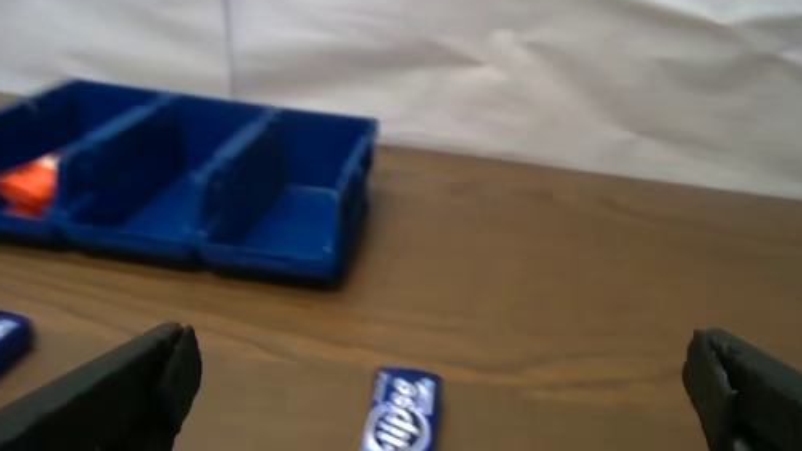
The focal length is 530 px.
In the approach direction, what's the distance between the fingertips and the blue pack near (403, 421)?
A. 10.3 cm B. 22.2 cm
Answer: A
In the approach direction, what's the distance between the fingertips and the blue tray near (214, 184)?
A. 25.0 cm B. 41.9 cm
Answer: A
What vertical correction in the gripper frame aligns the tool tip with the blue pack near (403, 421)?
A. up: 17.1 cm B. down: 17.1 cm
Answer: B
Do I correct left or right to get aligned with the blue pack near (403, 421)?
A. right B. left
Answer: B
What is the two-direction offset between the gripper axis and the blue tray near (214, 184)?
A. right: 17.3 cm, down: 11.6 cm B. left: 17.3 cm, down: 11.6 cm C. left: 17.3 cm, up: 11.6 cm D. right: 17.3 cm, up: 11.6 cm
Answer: B
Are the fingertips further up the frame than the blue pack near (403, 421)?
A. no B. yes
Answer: B
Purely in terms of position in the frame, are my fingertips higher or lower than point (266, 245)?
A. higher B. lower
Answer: B
